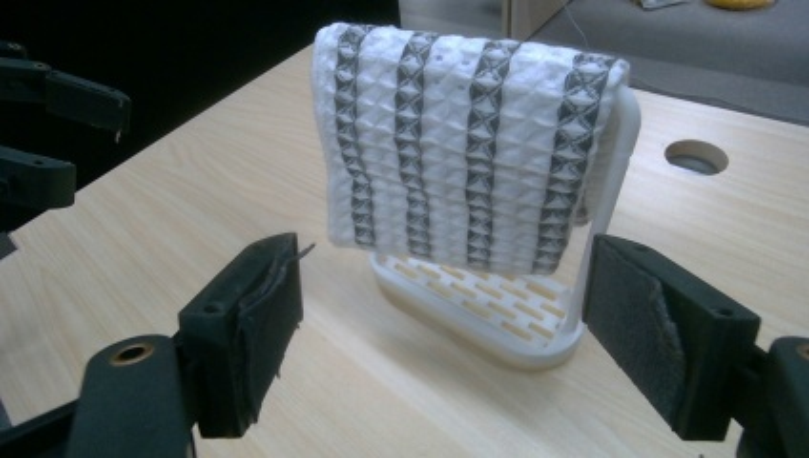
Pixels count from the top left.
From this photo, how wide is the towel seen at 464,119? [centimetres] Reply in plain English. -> The width across the towel seen at 464,119 works out to 13.6 centimetres.
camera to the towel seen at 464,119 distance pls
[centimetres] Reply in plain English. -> The towel seen at 464,119 sits 17.2 centimetres from the camera.
